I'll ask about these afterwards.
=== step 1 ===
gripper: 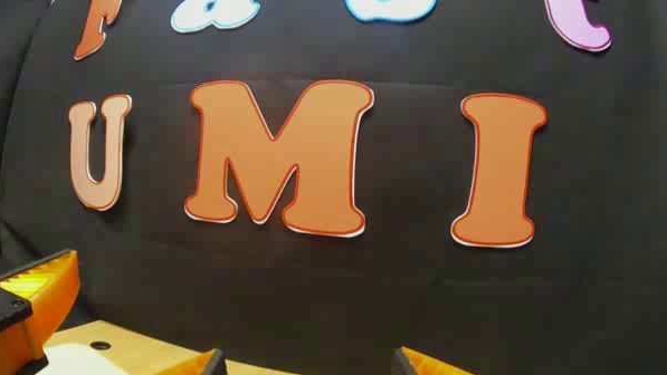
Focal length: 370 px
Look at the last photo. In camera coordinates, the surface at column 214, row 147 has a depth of 68 cm.
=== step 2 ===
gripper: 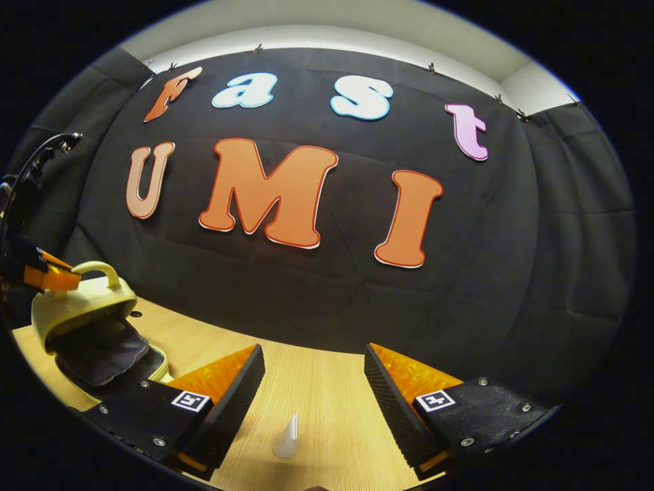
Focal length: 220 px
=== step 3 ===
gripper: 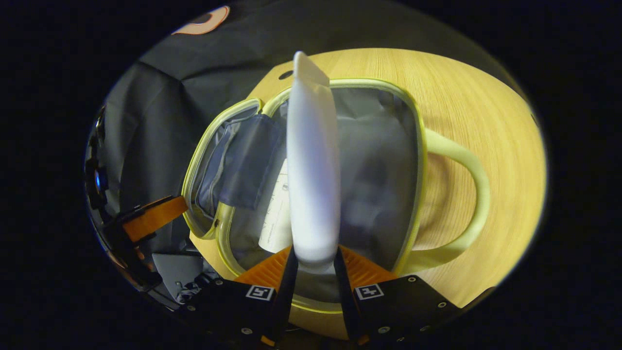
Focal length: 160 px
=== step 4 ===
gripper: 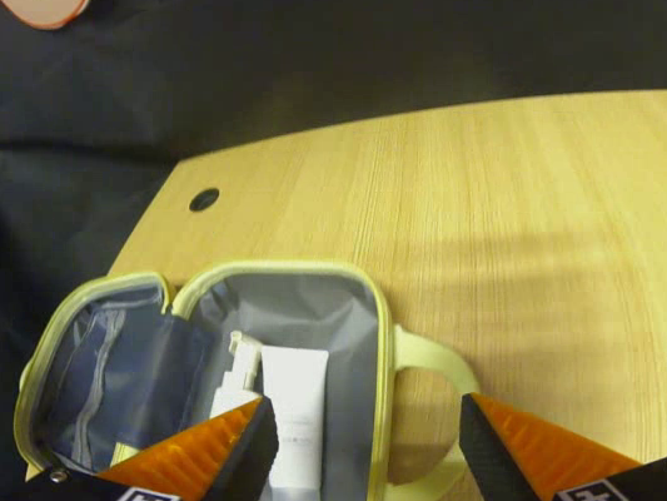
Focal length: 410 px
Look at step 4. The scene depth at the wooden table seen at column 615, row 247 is 32 cm.
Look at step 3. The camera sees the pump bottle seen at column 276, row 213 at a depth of 18 cm.
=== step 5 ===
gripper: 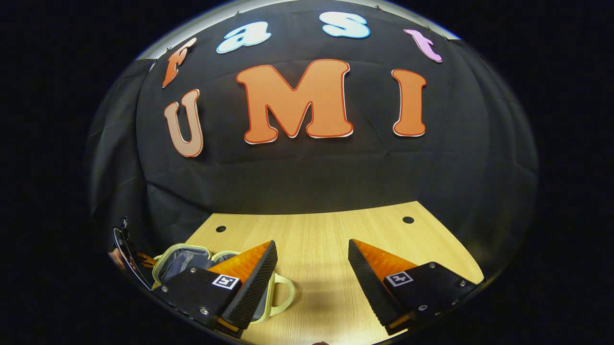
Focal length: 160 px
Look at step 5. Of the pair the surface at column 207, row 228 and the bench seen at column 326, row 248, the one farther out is the surface at column 207, row 228.
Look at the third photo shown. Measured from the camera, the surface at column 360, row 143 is 21 cm away.
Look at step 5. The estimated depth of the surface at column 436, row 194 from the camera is 59 cm.
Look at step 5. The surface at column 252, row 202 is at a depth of 64 cm.
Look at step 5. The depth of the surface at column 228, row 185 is 60 cm.
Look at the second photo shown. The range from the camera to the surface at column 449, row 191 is 58 cm.
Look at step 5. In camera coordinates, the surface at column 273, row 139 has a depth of 49 cm.
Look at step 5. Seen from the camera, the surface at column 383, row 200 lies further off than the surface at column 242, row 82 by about 24 cm.
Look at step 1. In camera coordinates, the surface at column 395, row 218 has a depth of 63 cm.
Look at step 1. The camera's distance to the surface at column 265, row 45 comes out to 67 cm.
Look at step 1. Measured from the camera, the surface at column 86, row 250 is 77 cm away.
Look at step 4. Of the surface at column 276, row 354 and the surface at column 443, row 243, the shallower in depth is the surface at column 276, row 354.
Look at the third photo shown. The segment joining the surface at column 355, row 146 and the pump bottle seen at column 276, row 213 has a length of 15 cm.
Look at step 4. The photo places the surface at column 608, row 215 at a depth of 34 cm.
